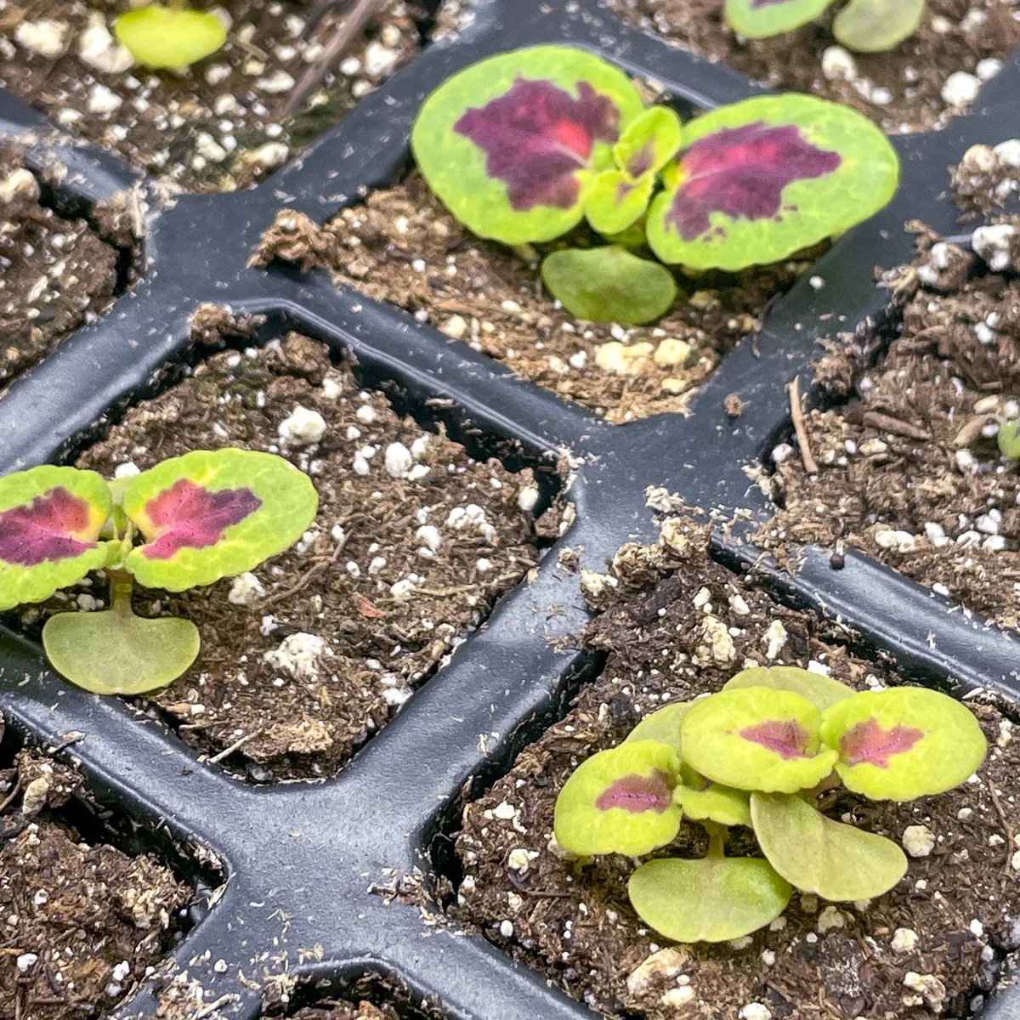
**Question:** If you measured the clump of seedlings @ 639,177 with a tape, what would you get along its longest side? (in centimeters) A rough figure will do. Return JSON.
**Answer:** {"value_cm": 3}

**Question:** i need the depth for the clump of seedlings @ 639,177
(in centimeters) A rough figure will do. Return JSON.
**Answer:** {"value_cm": 12}

